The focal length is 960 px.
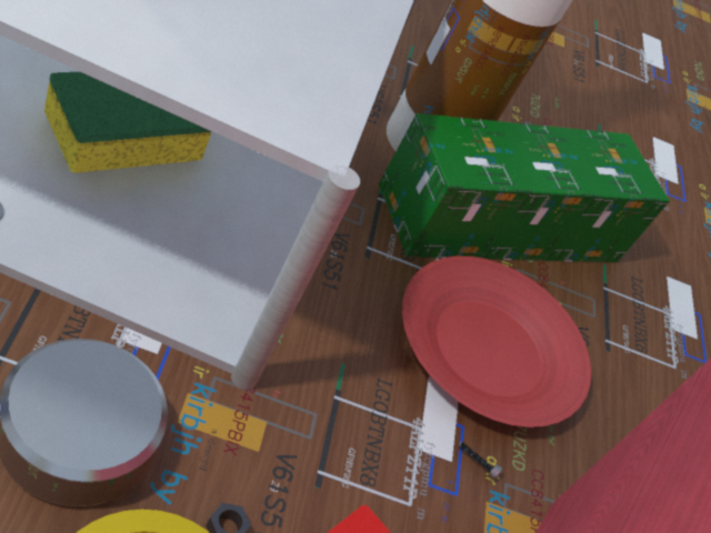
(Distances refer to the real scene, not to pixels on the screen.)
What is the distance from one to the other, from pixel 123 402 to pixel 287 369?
0.409ft

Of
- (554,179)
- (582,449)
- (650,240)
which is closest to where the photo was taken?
(582,449)

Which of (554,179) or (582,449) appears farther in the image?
(554,179)

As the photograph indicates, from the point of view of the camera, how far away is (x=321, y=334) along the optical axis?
62.2cm

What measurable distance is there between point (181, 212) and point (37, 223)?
95mm

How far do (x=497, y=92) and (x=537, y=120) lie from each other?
17.3 cm

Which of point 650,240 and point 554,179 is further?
point 650,240

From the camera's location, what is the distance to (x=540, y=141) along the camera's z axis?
2.361 feet

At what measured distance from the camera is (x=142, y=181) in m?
0.641

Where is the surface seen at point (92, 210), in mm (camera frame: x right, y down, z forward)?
(-167, -36, 609)

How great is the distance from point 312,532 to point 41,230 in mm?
244

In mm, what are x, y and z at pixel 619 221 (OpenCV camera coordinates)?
(199, -34, 734)

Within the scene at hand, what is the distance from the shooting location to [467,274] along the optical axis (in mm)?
689

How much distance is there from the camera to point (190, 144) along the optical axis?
0.653 metres

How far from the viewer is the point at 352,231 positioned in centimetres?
69.5

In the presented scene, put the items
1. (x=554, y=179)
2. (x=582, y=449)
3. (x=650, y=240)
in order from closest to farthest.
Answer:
(x=582, y=449), (x=554, y=179), (x=650, y=240)

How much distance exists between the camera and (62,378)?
0.493 metres

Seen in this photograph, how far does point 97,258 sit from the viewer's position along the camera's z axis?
0.586m

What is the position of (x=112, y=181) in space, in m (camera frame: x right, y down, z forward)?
(-0.160, -0.056, 0.631)

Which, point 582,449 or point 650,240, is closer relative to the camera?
point 582,449

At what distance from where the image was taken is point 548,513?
1.934 ft

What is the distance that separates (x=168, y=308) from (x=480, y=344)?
0.216 m

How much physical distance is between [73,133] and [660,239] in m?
0.493
